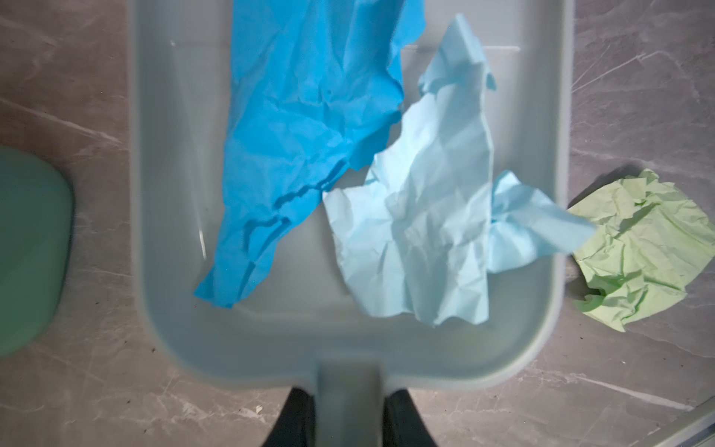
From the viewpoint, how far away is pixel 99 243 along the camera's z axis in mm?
254

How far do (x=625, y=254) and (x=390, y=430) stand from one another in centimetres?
28.3

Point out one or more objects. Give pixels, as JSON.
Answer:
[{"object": "pale blue-grey dustpan", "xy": [348, 340]}]

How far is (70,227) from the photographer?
25.4 cm

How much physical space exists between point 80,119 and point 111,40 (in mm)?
83

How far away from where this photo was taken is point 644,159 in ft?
0.785

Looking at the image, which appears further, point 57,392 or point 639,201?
point 57,392

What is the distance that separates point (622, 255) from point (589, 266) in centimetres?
2.5

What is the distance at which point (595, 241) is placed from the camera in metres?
0.226

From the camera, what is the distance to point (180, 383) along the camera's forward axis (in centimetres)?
24.8

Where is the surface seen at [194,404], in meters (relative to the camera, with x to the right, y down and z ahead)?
(-0.152, 0.171, 0.247)

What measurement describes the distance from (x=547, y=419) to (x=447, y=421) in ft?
0.311

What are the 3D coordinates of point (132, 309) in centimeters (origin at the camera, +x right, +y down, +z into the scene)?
(-21.7, 8.5, 25.2)

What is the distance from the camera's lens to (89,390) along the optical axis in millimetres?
251

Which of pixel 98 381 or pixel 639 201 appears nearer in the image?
pixel 639 201

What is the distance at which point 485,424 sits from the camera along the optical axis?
0.239 meters

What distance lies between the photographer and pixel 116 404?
250 millimetres
